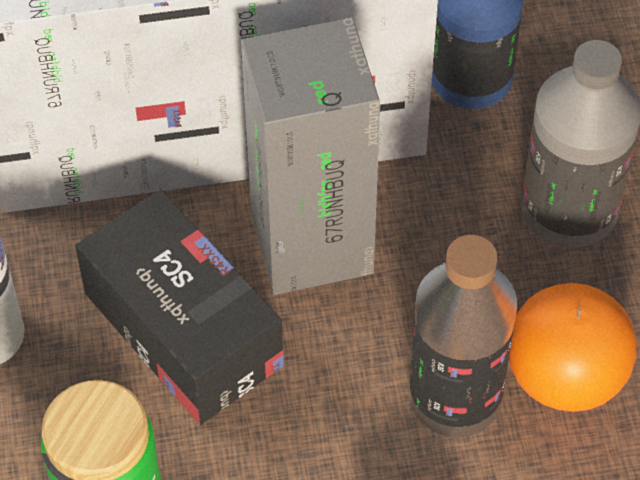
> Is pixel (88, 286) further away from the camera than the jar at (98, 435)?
yes
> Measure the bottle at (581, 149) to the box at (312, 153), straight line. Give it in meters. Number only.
0.2
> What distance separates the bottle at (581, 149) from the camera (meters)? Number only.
1.3
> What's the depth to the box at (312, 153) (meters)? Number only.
1.2
